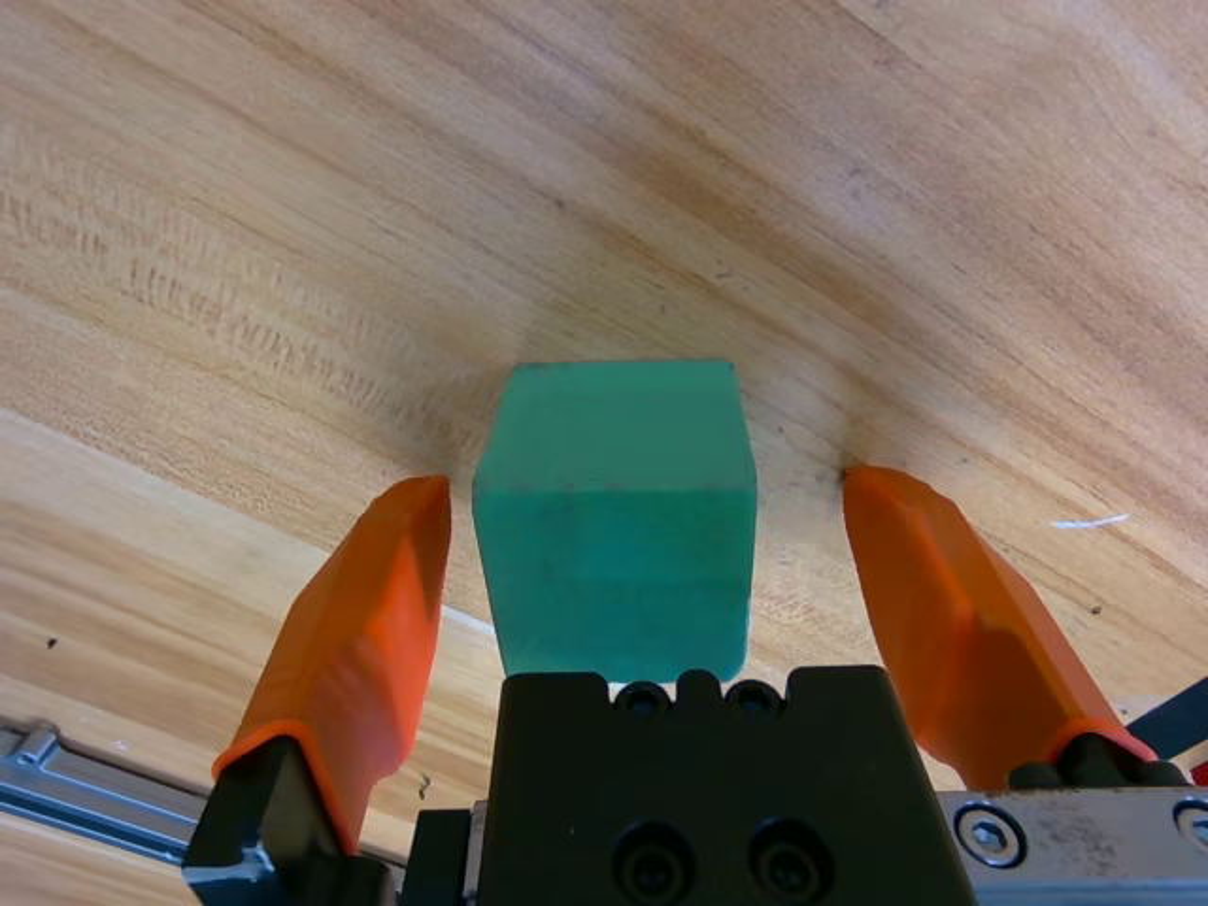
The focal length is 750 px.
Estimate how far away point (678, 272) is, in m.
0.126
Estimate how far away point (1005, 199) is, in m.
0.116
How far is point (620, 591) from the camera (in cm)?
10.8
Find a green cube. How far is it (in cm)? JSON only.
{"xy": [614, 482], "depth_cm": 10.0}
